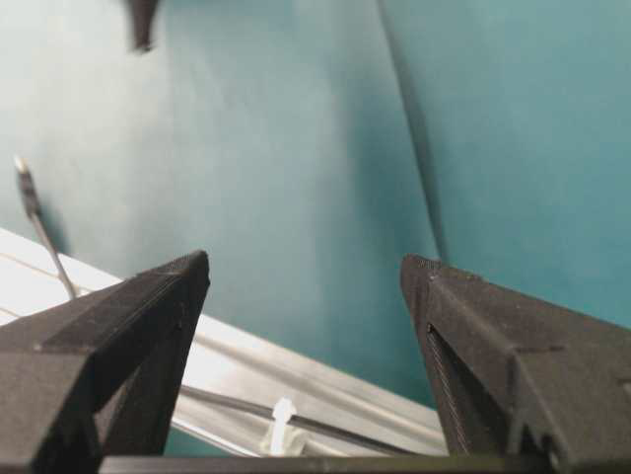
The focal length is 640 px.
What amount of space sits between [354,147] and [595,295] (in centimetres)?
18.5

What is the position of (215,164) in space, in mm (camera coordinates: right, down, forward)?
(-68, -57, 449)

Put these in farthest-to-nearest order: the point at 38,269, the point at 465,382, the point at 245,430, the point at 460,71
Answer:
1. the point at 460,71
2. the point at 38,269
3. the point at 245,430
4. the point at 465,382

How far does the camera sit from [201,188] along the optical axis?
1.445 ft

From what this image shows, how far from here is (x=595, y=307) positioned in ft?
1.295

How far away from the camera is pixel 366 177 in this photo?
44.0cm

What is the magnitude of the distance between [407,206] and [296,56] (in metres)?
0.156

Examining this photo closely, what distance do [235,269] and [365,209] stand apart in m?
0.095

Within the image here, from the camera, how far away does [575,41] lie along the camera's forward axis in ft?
1.620

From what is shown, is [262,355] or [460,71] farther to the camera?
[460,71]

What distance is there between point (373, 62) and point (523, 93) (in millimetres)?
114

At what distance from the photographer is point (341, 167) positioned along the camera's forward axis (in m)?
0.444

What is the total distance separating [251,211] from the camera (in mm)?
429

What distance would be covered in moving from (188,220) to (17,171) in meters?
0.134

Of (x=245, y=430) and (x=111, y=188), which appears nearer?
(x=245, y=430)

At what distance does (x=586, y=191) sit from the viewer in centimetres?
43.2

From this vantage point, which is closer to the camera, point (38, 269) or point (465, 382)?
point (465, 382)

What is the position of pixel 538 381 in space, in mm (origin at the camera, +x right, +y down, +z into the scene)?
(28, 17, 79)

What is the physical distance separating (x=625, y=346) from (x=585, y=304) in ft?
1.095

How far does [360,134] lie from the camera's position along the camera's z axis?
457 millimetres

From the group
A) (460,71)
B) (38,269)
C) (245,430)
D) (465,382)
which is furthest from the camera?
(460,71)

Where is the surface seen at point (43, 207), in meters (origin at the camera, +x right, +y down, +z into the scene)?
(-0.184, -0.026, 0.439)

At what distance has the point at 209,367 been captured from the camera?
0.372m
